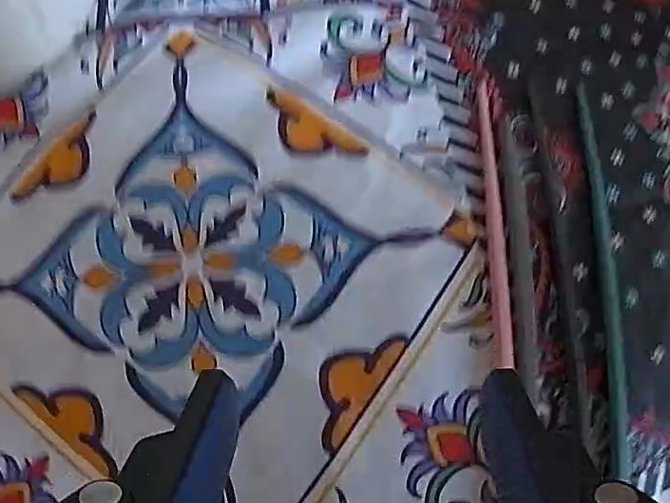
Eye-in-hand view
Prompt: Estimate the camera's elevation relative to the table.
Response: 7.0in

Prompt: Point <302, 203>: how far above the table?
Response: 0.0in

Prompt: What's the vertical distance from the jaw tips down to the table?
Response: 1.8in

